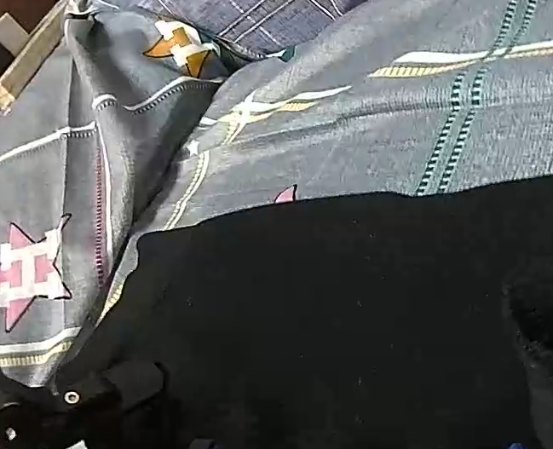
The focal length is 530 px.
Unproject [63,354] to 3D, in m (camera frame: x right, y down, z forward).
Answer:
(-0.165, 0.092, 0.368)

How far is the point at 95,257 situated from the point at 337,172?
9.09 inches

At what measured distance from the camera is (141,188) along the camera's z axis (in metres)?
0.43

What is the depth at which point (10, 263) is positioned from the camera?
40.9 cm

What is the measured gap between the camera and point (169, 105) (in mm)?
469

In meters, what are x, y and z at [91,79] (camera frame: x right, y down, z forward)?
(-0.182, -0.144, 0.475)

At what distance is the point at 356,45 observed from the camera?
353mm

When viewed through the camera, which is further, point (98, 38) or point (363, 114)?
point (98, 38)

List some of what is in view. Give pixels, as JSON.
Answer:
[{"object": "pants", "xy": [440, 347]}]

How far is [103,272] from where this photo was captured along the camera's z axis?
0.39 m

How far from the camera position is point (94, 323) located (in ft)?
1.23

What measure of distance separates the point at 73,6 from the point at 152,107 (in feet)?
0.85

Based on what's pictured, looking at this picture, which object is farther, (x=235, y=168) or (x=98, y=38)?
(x=98, y=38)

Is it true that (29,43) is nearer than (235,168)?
No

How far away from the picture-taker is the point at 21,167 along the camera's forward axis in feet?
1.52

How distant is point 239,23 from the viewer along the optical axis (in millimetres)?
489

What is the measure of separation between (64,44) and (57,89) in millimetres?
103

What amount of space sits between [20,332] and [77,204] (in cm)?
11.6
